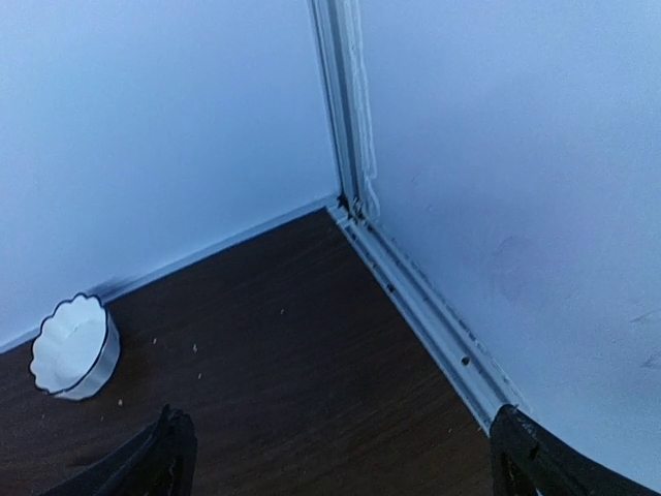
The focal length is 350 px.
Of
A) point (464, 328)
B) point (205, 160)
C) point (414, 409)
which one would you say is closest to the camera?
point (414, 409)

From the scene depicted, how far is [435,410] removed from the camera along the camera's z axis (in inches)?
11.17

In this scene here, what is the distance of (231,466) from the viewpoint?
0.267 m

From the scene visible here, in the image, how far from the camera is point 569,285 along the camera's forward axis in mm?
206

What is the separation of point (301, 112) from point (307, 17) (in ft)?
0.382

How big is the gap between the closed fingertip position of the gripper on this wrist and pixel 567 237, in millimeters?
192

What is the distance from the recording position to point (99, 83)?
277 mm

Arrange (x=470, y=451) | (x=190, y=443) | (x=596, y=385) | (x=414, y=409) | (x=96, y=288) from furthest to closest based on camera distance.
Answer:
(x=96, y=288)
(x=414, y=409)
(x=470, y=451)
(x=596, y=385)
(x=190, y=443)

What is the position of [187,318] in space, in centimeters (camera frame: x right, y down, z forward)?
(-17.7, 8.7, 38.8)

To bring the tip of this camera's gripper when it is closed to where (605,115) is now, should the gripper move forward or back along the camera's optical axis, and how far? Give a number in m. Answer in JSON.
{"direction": "forward", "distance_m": 0.042}

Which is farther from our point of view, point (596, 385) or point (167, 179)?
point (167, 179)

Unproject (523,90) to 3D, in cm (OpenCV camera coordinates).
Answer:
(11.5, -9.5, 17.9)

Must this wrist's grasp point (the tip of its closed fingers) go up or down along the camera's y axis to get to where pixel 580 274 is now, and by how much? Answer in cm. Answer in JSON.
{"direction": "up", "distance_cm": 3.6}

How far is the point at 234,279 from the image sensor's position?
0.421 meters

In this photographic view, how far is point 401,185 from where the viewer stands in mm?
380

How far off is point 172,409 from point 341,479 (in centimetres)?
18.4

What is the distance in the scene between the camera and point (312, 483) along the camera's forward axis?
0.252 metres

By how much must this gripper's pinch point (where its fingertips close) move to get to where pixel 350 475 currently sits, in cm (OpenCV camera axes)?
(1.1, 14.1, 16.2)

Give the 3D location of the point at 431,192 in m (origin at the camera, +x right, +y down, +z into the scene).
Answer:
(0.093, -0.052, 0.332)

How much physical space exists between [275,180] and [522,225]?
312 millimetres

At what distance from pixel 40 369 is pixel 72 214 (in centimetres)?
20.1

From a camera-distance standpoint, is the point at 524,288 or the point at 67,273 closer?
the point at 524,288

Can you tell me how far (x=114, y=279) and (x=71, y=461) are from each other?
25.5cm

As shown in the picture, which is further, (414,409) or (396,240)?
(396,240)

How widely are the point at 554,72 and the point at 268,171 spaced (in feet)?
1.150

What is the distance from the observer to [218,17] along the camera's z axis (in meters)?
0.291

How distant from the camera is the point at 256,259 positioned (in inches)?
17.29
